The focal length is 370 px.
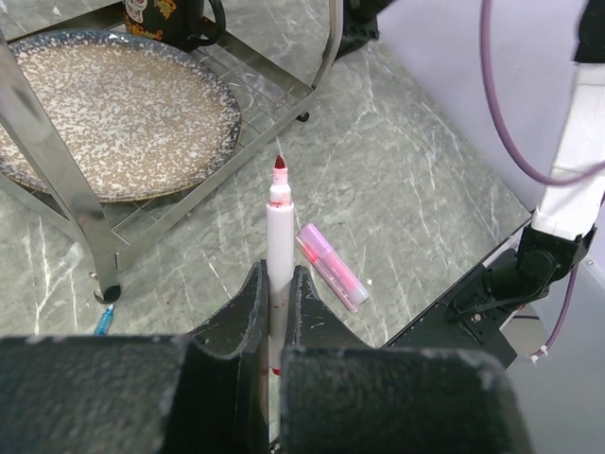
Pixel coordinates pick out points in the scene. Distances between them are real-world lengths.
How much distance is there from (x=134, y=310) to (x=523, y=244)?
478 millimetres

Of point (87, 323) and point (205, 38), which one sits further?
point (205, 38)

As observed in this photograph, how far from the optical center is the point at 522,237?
48.8cm

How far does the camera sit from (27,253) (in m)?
0.354

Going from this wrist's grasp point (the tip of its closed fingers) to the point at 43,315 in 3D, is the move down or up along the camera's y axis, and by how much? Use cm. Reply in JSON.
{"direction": "down", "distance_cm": 6.1}

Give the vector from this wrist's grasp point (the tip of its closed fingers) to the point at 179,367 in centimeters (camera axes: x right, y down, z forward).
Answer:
(-0.6, -0.5, -11.4)

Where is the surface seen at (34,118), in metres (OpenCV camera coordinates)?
(-0.141, -0.058, 0.193)

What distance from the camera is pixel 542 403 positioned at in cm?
49.7

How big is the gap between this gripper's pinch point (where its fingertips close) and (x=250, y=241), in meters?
0.307

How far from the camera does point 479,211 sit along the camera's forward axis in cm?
65.3

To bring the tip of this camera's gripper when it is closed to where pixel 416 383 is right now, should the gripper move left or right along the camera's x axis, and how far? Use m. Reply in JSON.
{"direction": "right", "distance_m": 0.016}

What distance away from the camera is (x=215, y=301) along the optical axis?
40.0cm

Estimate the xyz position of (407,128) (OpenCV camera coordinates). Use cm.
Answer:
(19.9, -18.9, 69.1)

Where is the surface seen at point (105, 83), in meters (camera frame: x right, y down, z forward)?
(-0.232, -0.173, 0.434)

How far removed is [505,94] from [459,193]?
0.238 meters

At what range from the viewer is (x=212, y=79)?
0.484 m

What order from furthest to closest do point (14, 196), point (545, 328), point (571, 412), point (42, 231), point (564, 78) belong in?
point (564, 78) > point (545, 328) > point (571, 412) > point (42, 231) > point (14, 196)

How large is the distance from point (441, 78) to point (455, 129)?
0.418 ft

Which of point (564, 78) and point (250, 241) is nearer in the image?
point (250, 241)

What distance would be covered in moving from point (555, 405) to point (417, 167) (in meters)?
0.404

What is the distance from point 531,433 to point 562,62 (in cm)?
59.0

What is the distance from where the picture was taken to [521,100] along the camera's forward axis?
698 mm

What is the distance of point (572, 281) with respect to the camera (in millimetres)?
488

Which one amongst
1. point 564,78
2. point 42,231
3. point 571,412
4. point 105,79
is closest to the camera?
point 42,231

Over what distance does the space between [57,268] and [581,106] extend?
1.851 feet

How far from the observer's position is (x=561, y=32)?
0.613 meters

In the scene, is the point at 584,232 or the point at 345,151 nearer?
the point at 584,232
